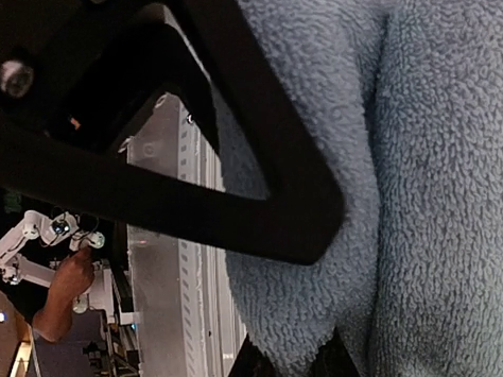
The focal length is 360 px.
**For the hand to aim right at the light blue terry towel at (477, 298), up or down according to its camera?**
up

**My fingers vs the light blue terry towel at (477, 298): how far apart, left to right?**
46 mm right

